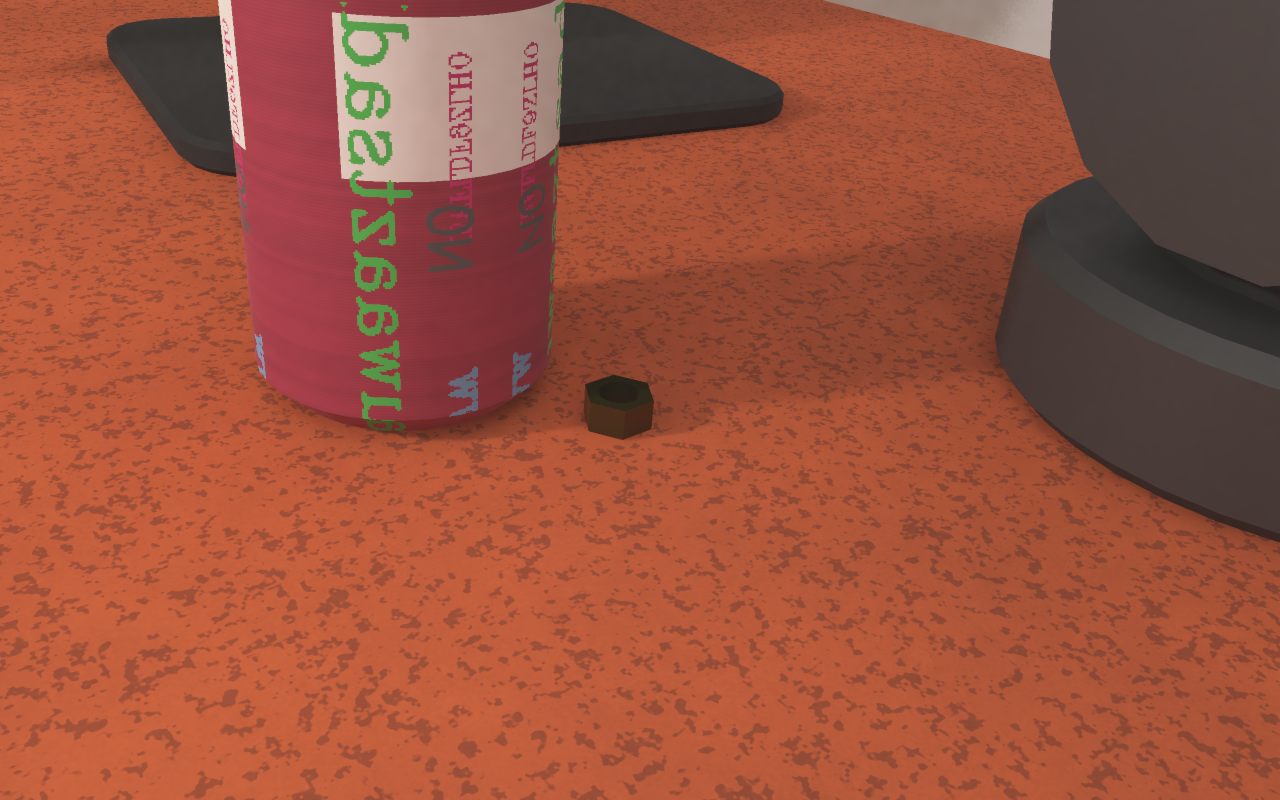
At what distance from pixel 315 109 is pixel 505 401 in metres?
0.068

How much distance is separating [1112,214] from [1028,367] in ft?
0.147

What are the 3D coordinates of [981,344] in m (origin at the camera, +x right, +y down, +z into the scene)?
(0.082, -0.013, 0.279)

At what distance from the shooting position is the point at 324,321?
209 millimetres

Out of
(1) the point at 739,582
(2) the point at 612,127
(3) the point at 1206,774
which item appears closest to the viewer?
(3) the point at 1206,774

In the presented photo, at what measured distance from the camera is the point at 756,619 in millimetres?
185

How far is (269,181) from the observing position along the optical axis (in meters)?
0.201

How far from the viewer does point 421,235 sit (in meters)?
0.201

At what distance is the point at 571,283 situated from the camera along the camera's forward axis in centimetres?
29.2

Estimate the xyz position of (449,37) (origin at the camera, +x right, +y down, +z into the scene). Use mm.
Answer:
(-31, -58, 186)

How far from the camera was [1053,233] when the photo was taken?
24.8 centimetres

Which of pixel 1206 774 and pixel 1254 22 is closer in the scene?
pixel 1206 774

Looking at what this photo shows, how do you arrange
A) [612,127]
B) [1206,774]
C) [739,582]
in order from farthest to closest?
[612,127], [739,582], [1206,774]

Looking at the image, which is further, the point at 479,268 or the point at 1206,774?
the point at 479,268

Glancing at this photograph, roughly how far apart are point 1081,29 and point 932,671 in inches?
5.07

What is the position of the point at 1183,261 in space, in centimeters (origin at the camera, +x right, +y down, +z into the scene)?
(11.1, -2.8, 23.8)

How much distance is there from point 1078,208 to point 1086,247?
2.5 cm

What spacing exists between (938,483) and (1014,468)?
1.8 cm

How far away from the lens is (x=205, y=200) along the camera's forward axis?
32.3 centimetres

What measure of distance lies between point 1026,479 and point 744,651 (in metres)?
0.081

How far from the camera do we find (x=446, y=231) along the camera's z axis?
202 millimetres

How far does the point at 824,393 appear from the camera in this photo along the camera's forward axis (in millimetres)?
252

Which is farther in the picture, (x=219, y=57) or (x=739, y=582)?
(x=219, y=57)
